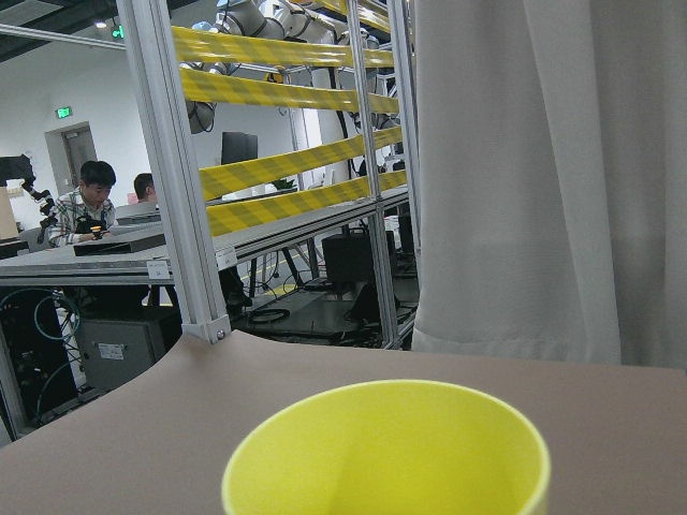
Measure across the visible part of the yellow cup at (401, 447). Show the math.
True size: about 8.0 cm
Endpoints: (238, 447), (545, 447)
Apparent size = 545 - 238 = 307 px
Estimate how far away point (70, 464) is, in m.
0.322
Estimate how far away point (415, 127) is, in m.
0.973
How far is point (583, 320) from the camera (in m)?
0.862
